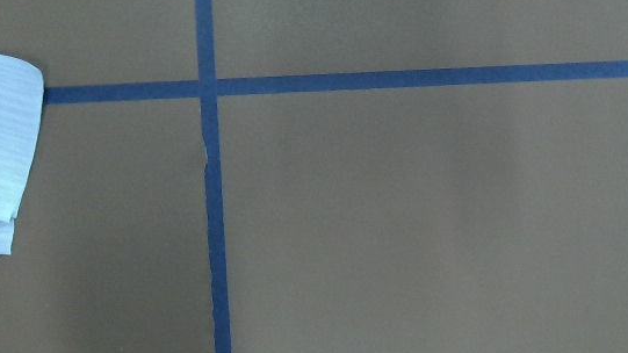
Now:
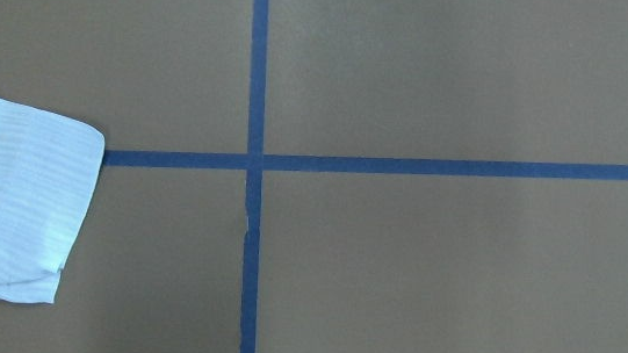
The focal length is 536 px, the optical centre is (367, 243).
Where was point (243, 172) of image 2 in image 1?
[196, 100]
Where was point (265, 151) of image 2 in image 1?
[218, 75]
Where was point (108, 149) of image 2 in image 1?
[49, 86]
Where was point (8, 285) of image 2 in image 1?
out of view
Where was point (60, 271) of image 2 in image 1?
[14, 220]
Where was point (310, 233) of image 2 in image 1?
[274, 161]
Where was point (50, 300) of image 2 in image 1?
[7, 251]
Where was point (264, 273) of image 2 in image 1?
[229, 206]
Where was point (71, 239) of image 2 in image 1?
[21, 186]
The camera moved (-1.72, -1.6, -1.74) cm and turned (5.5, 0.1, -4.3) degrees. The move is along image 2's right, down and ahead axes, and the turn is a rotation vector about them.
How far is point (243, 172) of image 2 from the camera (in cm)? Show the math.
In image 1: (196, 100)
Lens distortion: small
Corrected for the turn = (196, 100) rotated by (-5.5, -0.1, 4.3) degrees = (208, 142)
Shift in x = 208 − 243 = -35 px
Pixels from centre = 208 − 367 = -159 px
Depth = (focal length × move right − pixels from centre × move ahead) / shift = (536 × (-1.72) − (-159) × (-1.74)) / (-35) = (-921.92 − 276.66) / (-35) = -1198.58 / (-35) = 34.2 cm
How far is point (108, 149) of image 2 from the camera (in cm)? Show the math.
In image 1: (49, 86)
Lens distortion: small
Corrected for the turn = (49, 86) rotated by (-5.5, -0.1, 4.3) degrees = (66, 118)
Shift in x = 66 − 108 = -42 px
Pixels from centre = 66 − 367 = -301 px
Depth = (focal length × move right − pixels from centre × move ahead) / shift = (536 × (-1.72) − (-301) × (-1.74)) / (-42) = (-921.92 − 523.74) / (-42) = -1445.66 / (-42) = 34.4 cm
